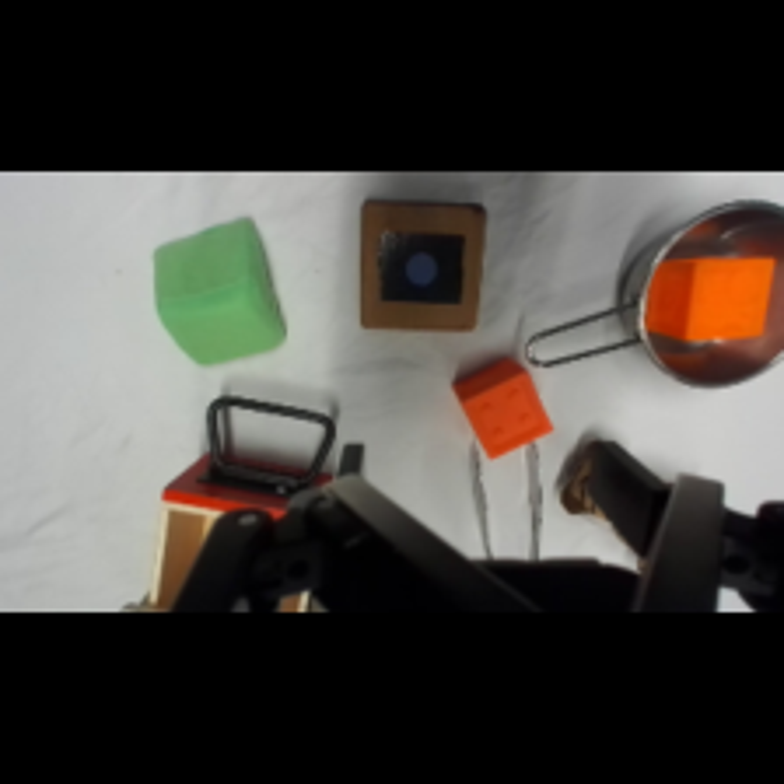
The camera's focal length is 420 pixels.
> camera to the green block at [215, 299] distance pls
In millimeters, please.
309 mm.
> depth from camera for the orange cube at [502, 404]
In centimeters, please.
33.3 cm.
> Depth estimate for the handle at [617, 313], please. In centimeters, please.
34.7 cm.
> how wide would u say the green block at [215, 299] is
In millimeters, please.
80 mm.
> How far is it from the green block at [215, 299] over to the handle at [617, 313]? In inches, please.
12.5 in.
